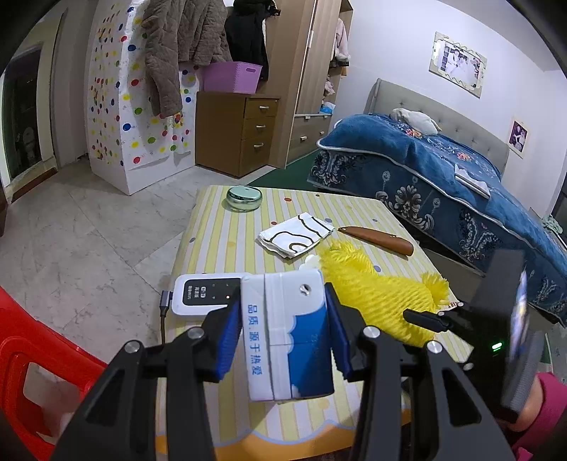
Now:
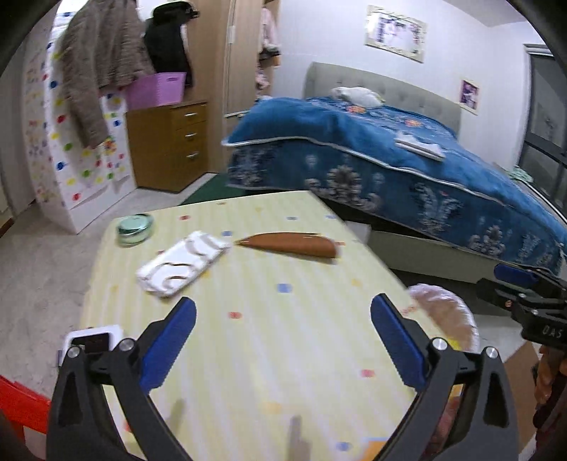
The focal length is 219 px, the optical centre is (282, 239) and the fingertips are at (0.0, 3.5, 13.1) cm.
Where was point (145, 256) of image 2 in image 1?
[258, 223]
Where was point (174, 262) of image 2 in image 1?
[292, 232]
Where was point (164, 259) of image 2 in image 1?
[284, 229]
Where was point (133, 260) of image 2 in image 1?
[247, 224]
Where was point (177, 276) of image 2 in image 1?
[299, 243]
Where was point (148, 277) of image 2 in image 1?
[271, 240]
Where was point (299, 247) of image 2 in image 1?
[388, 242]
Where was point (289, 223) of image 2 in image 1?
[373, 224]
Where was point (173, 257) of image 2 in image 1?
[291, 229]
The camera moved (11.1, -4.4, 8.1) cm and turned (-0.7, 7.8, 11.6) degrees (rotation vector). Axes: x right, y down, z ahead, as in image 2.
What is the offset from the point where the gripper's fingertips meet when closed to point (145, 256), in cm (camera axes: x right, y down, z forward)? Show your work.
Match in image 1: (258, 223)
Lens distortion: too large to triangulate
Depth by eye ≈ 28.5 cm
Right of the camera ≈ -21.0 cm
Down from the camera ≈ 2.5 cm
Offset = (right, down, depth) − fingertips = (-21.0, 2.5, 28.5) − (0.0, 3.5, 13.1) = (-21.0, -1.0, 15.4) cm
If I closed now, would that point be between the fingertips? no
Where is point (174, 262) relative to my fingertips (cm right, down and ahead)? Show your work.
Match in image 1: (292, 232)
Lens distortion: too large to triangulate
Depth by eye ≈ 26.6 cm
Right of the camera ≈ -14.6 cm
Down from the camera ≈ 3.1 cm
Offset = (right, down, depth) − fingertips = (-14.6, 3.1, 26.6) − (0.0, 3.5, 13.1) = (-14.6, -0.4, 13.5) cm
If I closed now, would that point be between the fingertips? no
